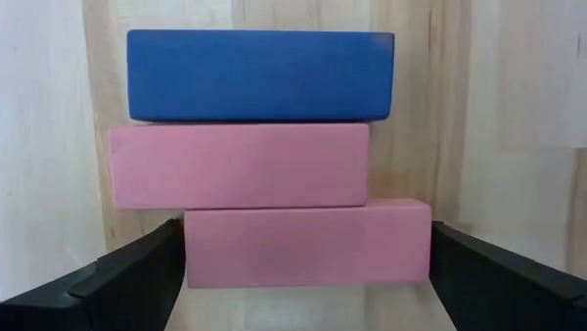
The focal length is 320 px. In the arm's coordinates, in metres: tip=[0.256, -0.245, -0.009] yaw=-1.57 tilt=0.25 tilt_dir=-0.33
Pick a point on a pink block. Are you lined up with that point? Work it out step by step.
Pink block: pixel (320, 246)
Going straight down, the gripper lands at: (306, 234)
Gap right in the picture ≈ 0.001 m
Gap up in the picture ≈ 0.002 m
Picture right, in the arm's axes = (cos(yaw), sin(yaw)) = (cos(-1.57), sin(-1.57)) = (0.001, -1.000)
Picture up, in the arm's axes = (-sin(yaw), cos(yaw)) = (1.000, 0.001)
Move = gap right * picture right + gap up * picture up = 0.001 * (0.001, -1.000) + 0.002 * (1.000, 0.001) = (0.002, -0.001) m
Target = tip + move = (0.256, -0.245) + (0.002, -0.001) = (0.258, -0.246) m
Length of the move = sqrt(0.002^2 + (-0.001)^2) = 0.002 m
Lined up (within 0.02 m)? 0.002 < 0.02, so yes
